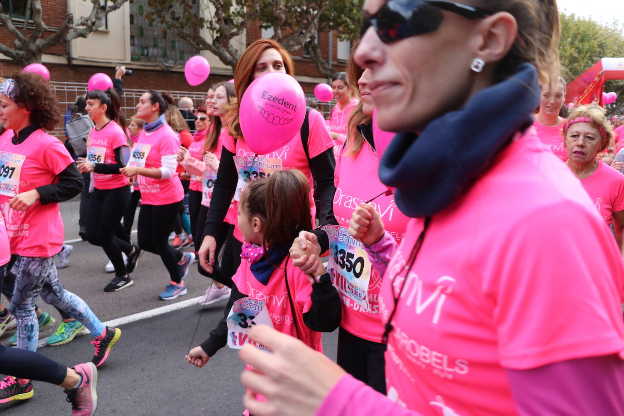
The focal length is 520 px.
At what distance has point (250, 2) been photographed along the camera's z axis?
15.3m

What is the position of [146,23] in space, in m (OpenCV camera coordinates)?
(-5.80, -6.46, 18.17)

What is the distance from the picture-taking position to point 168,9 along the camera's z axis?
50.3ft

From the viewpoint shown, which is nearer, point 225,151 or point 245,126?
point 245,126

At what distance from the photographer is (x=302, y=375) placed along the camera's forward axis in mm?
761

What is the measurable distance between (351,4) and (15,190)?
58.2 ft

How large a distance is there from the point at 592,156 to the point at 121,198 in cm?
452

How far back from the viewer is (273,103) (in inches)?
107

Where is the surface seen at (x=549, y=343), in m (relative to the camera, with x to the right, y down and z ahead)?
(0.29, 0.17, 0.64)

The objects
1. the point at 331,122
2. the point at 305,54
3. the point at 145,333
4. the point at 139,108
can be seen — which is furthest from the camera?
the point at 305,54

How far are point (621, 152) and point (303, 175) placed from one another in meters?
4.67

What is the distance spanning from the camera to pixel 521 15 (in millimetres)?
828

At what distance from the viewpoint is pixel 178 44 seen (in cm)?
1930

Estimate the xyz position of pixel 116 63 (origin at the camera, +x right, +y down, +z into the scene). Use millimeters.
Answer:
(-6551, -4820, 17328)

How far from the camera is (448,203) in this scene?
819 millimetres

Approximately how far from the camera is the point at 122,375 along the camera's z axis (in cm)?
374

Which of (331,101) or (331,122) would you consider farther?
(331,101)

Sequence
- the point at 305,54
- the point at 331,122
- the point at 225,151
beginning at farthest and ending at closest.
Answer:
the point at 305,54 → the point at 331,122 → the point at 225,151

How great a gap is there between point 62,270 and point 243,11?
12.9 meters

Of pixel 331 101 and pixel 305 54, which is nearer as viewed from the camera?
pixel 331 101

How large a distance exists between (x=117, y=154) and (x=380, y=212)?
442cm

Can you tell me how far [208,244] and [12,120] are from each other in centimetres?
187

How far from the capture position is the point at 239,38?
2066 centimetres
